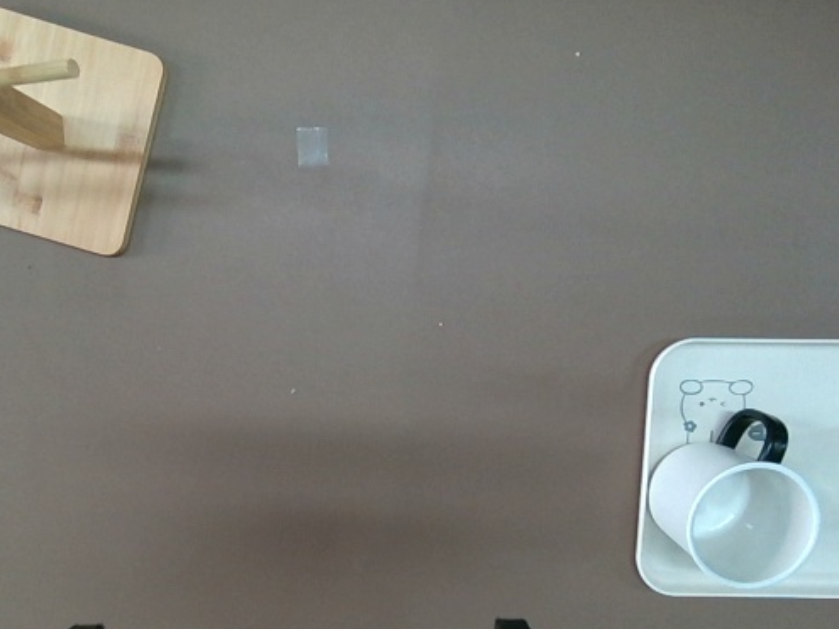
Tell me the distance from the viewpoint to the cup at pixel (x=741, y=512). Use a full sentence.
Relative to the camera, the cup at pixel (x=741, y=512) sits at a depth of 20.9 in.
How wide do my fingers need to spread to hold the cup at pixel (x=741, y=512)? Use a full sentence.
The cup at pixel (x=741, y=512) is approximately 3.7 in in width.
